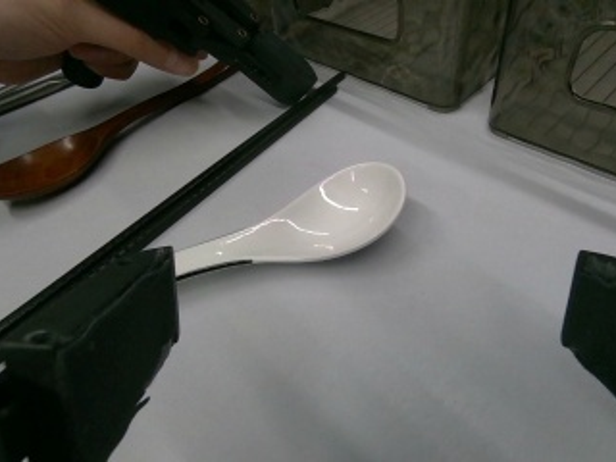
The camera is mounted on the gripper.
- the white ceramic spoon at column 324, row 218 depth value: 171 mm
- the spot at column 551, row 154 depth value: 192 mm
- the spot at column 557, row 93 depth value: 175 mm
- the spot at column 514, row 179 depth value: 185 mm
- the spot at column 41, row 131 depth value: 279 mm
- the spot at column 237, row 145 depth value: 235 mm
